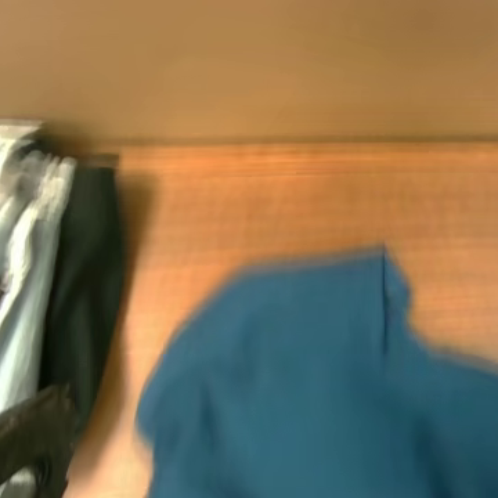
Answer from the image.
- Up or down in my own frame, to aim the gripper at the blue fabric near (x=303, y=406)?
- down
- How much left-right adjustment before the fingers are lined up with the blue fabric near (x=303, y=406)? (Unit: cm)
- right 0.6 centimetres
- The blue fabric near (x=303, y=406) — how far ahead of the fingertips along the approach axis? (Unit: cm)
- 17.9 centimetres
